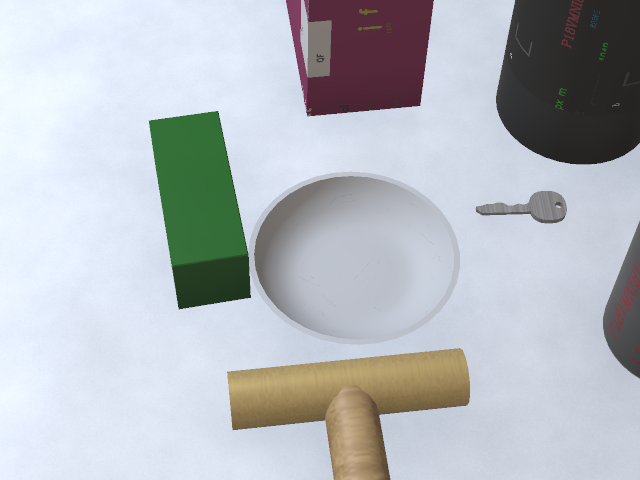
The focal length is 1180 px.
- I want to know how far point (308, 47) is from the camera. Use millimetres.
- 621 millimeters
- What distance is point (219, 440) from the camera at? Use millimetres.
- 545 millimeters
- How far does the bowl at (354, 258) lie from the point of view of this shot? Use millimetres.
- 603 millimeters
